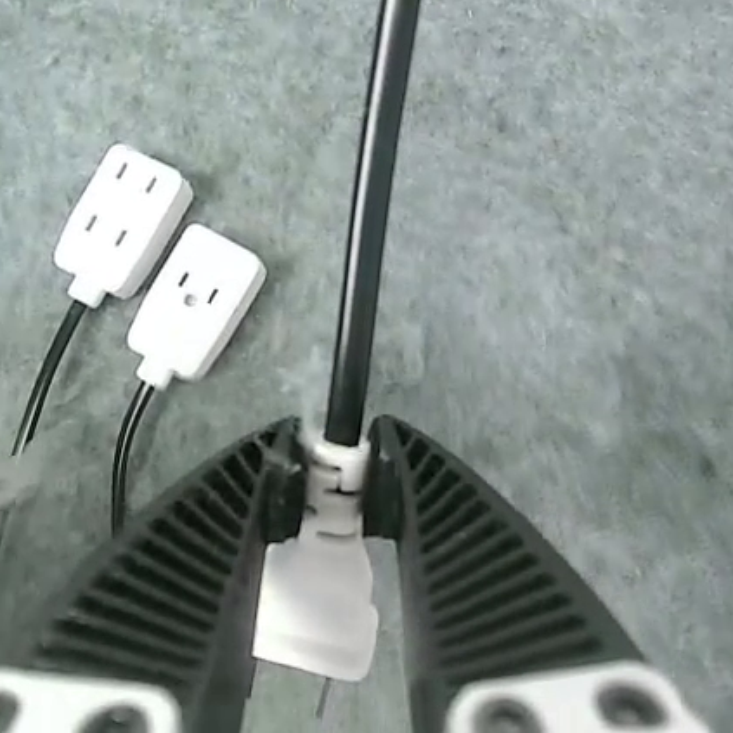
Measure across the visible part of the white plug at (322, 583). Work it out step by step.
Actual size ~ 3.7 cm
Edges: (309, 672), (343, 447)
Apparent size = sqrt((343 - 309)**2 + (672 - 447)**2) = 228 px
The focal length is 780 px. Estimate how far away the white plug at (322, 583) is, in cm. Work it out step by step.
Distance from the camera = focal length * actual size / apparent size = 780 * 3.7 / 228 = 12.7 cm
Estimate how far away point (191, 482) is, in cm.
10.9
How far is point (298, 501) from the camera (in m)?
0.12
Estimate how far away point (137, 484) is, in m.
0.28
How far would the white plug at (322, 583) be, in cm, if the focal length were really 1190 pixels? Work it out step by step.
Distance from the camera = focal length * actual size / apparent size = 1190 * 3.7 / 228 = 19.3 cm
